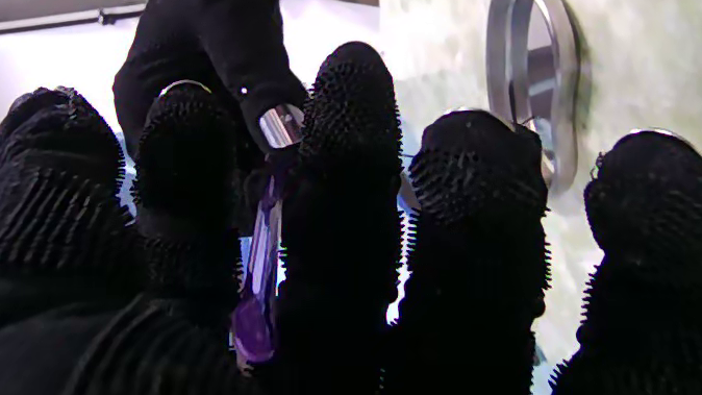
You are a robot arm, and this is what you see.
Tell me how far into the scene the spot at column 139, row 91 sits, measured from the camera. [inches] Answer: approximately 8 in
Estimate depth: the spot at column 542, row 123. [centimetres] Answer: approximately 50 cm
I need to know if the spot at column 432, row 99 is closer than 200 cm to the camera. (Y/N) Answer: Y
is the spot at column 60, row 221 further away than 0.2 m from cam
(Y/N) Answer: N
